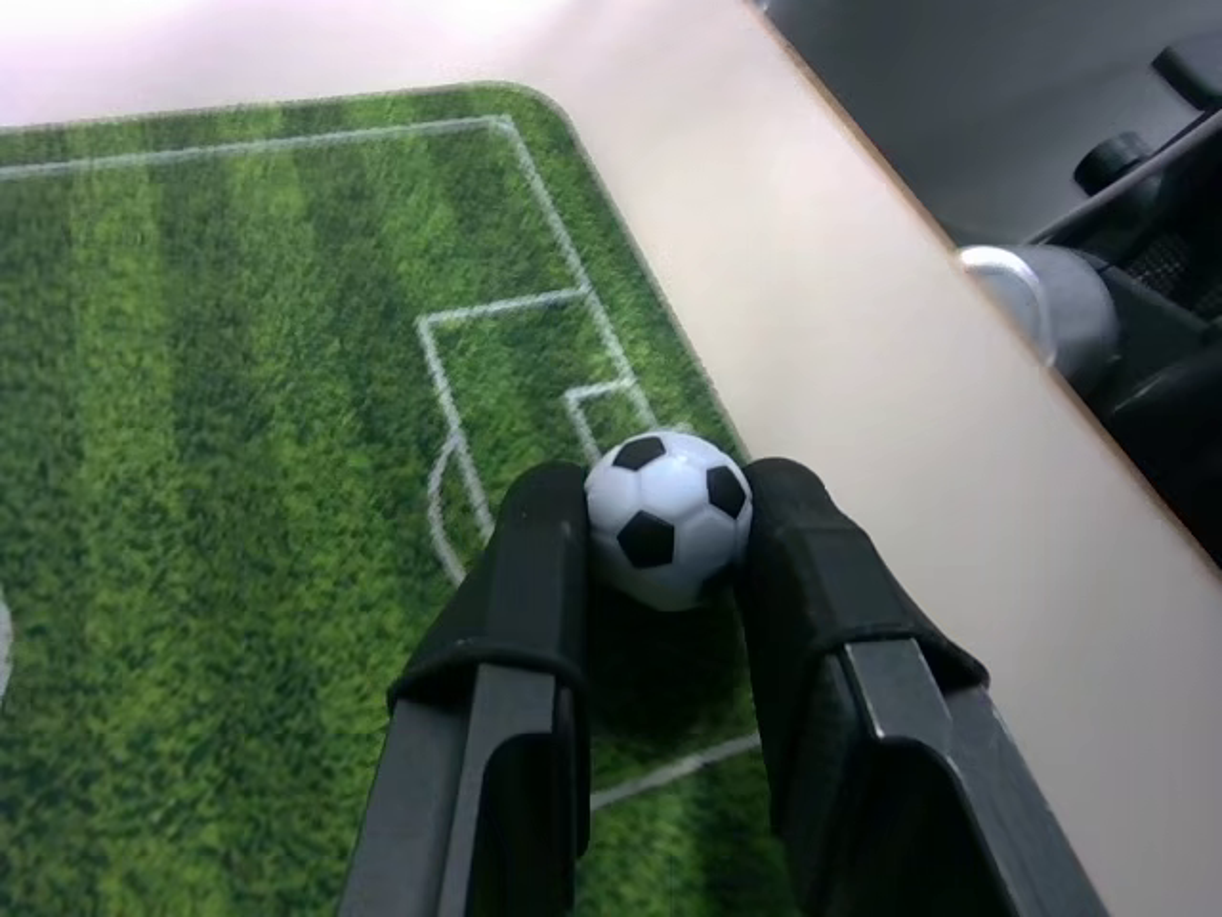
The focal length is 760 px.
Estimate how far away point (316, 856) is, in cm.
8.7
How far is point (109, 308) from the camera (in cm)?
12.2
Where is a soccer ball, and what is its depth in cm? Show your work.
Location: (667, 518)
Endpoints: (607, 579), (718, 451)
Apparent size = sqrt((718 - 607)^2 + (579 - 451)^2) = 169 px
Actual size ≈ 2.0 cm
Distance from the camera = focal length * actual size / apparent size = 760 * 2.0 / 169 = 9.0 cm
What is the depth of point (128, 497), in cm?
10.6
